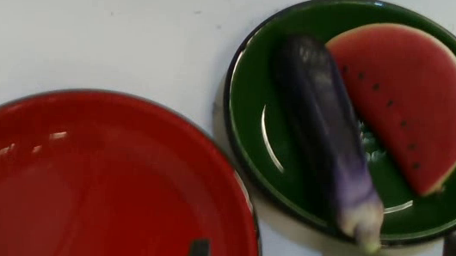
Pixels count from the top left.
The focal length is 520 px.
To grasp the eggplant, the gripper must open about 4.3 cm.
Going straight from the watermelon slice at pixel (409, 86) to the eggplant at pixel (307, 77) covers 8.0 cm.
